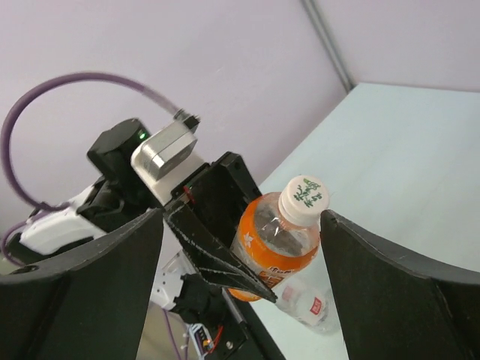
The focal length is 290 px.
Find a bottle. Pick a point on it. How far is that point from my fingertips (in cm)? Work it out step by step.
Where the fingertips would meet: pixel (240, 215), depth: about 14.9 cm
Bottle: pixel (277, 239), depth: about 21.8 cm
Forward = object depth - fingertip depth = 21.8 - 14.9 = 6.9 cm
Right of the fingertips: about 2.7 cm
Down from the fingertips: about 2.6 cm
Distance = sqrt(forward^2 + right^2 + down^2) = sqrt(6.9^2 + 2.7^2 + 2.6^2) = 7.9 cm
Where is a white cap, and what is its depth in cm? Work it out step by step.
Position in the image: (304, 199)
Opposite edges: (288, 220), (319, 180)
Size in the image = sqrt((319 - 288)^2 + (220 - 180)^2) = 51 px
Physical size: about 3.4 cm
Distance = focal length * physical size / size in the image = 290 * 3.4 / 51 = 19.3 cm
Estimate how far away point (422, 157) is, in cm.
63.2
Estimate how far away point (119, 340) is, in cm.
9.8
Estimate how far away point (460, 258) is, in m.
0.471
